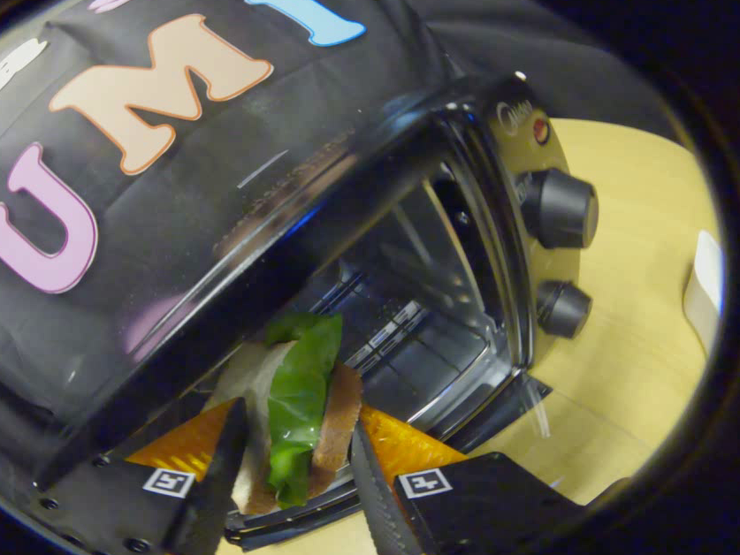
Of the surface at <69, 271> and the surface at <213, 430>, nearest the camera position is the surface at <213, 430>.
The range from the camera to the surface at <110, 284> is 38.6 cm.
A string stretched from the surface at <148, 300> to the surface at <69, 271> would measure 19.2 cm.
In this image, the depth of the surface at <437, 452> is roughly 8.3 cm.
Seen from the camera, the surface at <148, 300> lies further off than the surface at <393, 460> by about 36.1 cm.
